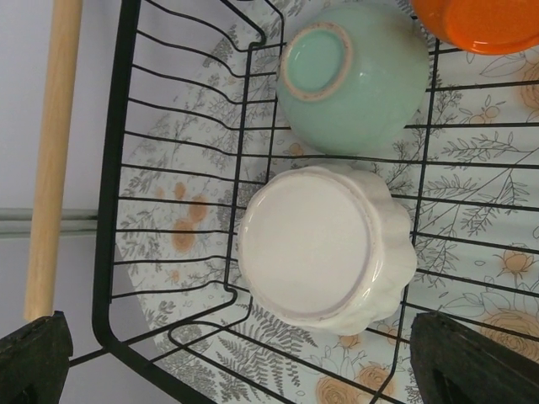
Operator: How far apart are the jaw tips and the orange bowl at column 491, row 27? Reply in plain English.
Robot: From the end effector fingertips to the orange bowl at column 491, row 27 it is 209 millimetres.
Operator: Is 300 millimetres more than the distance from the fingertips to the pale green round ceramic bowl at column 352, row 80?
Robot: Yes
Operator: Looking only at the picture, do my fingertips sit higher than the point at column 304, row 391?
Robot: Yes.
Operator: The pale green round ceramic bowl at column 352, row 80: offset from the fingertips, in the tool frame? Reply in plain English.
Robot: The hand-frame displacement from the fingertips to the pale green round ceramic bowl at column 352, row 80 is 76 millimetres right, 43 millimetres up and 180 millimetres forward.
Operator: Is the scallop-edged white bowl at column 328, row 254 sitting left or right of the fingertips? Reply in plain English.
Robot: The scallop-edged white bowl at column 328, row 254 lies to the gripper's right.
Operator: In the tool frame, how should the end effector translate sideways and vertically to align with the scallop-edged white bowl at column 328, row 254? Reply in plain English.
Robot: Aligning the claw with the scallop-edged white bowl at column 328, row 254 in the gripper frame takes 64 millimetres right and 71 millimetres down.
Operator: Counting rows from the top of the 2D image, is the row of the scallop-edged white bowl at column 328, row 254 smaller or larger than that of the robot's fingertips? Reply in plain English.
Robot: The row number is smaller for the scallop-edged white bowl at column 328, row 254.
